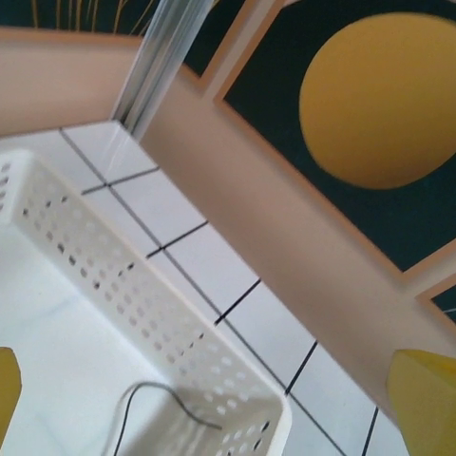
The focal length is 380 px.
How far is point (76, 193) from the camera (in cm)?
29.6
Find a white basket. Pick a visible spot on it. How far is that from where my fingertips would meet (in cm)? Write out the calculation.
Where the fingertips would meet: at (203, 367), depth ≈ 9.4 cm
White basket: at (92, 322), depth ≈ 32.3 cm
Ahead = object depth - fingertip depth = 32.3 - 9.4 = 22.9 cm
Right of the fingertips ≈ -9.2 cm
Down from the fingertips ≈ 4.5 cm
Total distance = sqrt(ahead^2 + right^2 + down^2) = sqrt(22.9^2 + (-9.2)^2 + 4.5^2) = 25.1 cm
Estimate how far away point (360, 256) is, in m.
0.458
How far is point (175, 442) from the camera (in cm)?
29.5
